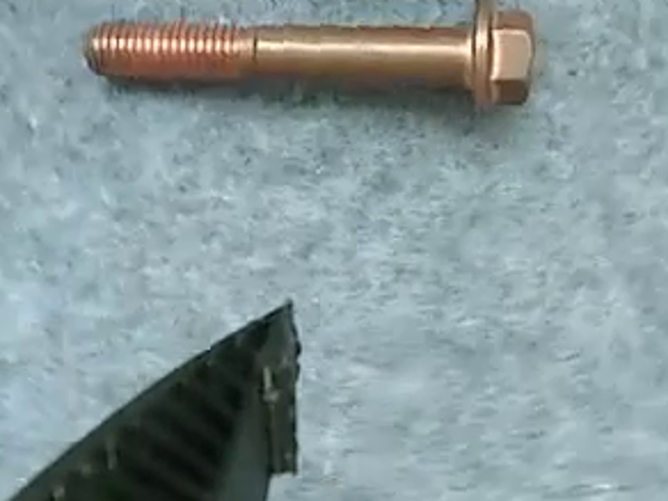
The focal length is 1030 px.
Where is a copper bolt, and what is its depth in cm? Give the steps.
Pixel: (481, 58)
Endpoints: (85, 51), (534, 51)
Size in the image = 534 − 85 = 449 px
Real size ≈ 7.7 cm
Depth = focal length × real size ÷ size in the image = 1030 × 7.7 ÷ 449 = 17.7 cm
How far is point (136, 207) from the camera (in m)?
0.19
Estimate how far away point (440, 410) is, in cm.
20.1
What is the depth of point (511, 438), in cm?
20.1
